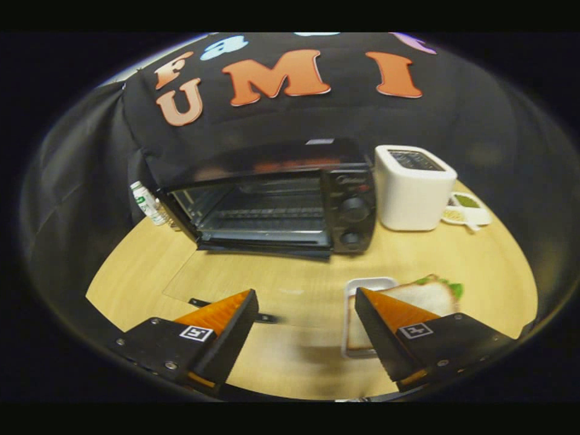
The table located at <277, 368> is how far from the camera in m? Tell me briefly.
Looks like 0.193 m.
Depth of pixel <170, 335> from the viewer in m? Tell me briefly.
The camera is 0.068 m from pixel <170, 335>.
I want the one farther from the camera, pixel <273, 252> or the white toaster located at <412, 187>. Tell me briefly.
My answer is pixel <273, 252>.
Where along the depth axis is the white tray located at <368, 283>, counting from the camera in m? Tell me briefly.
Around 0.267 m.
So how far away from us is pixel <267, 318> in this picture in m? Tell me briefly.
Roughly 0.262 m from the viewpoint.
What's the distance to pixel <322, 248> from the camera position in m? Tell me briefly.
It's about 0.332 m away.
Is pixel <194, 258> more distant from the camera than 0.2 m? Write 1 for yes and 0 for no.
1
